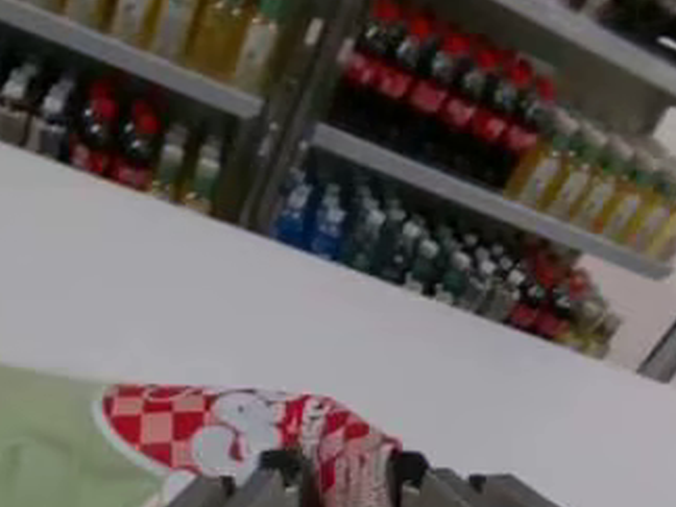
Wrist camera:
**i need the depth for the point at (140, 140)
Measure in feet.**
4.0

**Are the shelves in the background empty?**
No, they are stocked with rows of bottles.

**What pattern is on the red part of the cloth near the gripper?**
It has a checkered pattern of red and paler squares.

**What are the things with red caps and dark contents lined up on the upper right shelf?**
They are bottles of a dark drink that looks like cola.

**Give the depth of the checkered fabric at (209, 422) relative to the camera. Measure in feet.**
1.1

